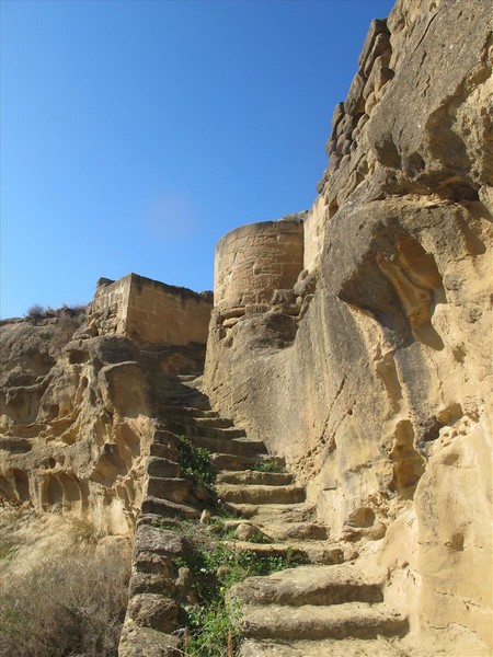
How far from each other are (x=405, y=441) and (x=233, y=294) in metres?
6.15

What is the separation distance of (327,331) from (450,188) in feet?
7.35

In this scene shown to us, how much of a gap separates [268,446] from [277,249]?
4211mm

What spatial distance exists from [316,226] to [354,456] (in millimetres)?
4840

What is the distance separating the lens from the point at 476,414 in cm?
355

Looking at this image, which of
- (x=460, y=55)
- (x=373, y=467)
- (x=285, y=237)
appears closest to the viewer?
(x=460, y=55)

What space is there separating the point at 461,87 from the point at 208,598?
3.64 m

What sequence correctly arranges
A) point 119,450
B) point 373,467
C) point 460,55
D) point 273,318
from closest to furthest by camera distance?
point 460,55
point 373,467
point 119,450
point 273,318

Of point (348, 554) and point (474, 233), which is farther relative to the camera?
point (348, 554)

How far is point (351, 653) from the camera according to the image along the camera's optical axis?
11.8 ft

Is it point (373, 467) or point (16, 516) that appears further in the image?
point (16, 516)

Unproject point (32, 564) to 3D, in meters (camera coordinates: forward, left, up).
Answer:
(7.72, 2.76, -3.04)

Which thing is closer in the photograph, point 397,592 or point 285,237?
point 397,592

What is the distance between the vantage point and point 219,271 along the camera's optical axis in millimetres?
10859

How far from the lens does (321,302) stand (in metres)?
5.89

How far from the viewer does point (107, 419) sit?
7.47m

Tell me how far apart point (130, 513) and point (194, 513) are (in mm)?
1944

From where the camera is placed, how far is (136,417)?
703 centimetres

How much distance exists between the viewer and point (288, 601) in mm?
4117

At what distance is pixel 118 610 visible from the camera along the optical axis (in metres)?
4.94

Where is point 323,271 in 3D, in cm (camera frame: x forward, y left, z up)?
(493, -64, 47)

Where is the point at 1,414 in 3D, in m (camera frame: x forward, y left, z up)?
(10.63, 4.35, -1.53)

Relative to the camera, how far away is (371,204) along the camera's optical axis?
162 inches
